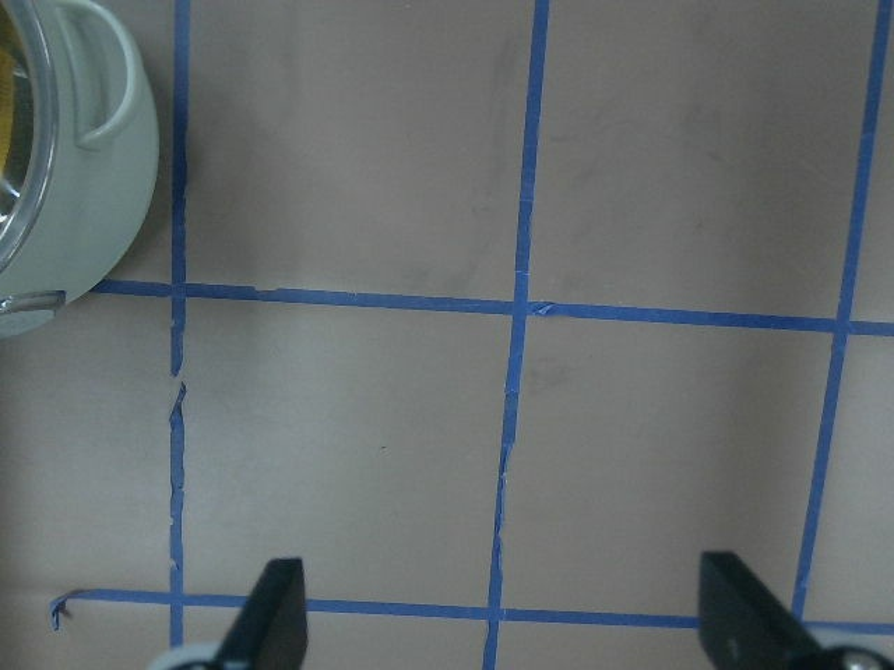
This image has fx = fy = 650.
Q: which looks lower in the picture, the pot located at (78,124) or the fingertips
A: The fingertips are lower in the picture.
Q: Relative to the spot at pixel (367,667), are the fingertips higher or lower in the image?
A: In the image, the fingertips appear higher than the spot at pixel (367,667).
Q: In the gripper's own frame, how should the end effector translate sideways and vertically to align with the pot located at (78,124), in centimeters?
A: You'd move 20.0 cm to the left and 14.7 cm up.
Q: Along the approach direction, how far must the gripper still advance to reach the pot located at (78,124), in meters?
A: I'd say 0.179 m.
